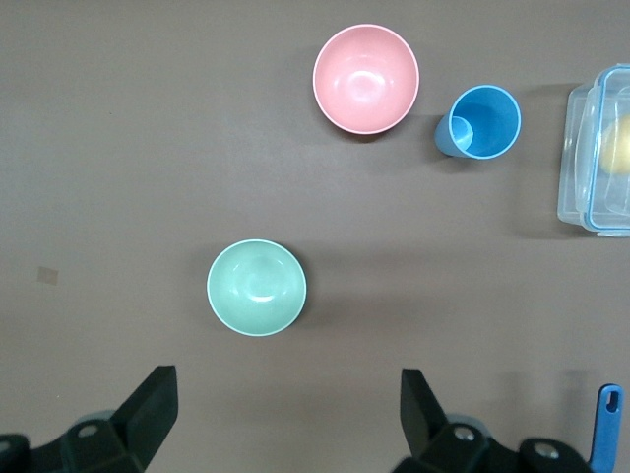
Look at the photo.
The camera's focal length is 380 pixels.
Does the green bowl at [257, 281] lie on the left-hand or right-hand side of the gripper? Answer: left
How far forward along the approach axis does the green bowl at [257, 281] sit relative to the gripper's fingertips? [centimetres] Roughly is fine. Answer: 40
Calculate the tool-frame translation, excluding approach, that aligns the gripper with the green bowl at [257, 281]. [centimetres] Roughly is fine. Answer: 7 left, then 5 down
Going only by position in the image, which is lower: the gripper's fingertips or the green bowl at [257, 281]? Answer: the gripper's fingertips
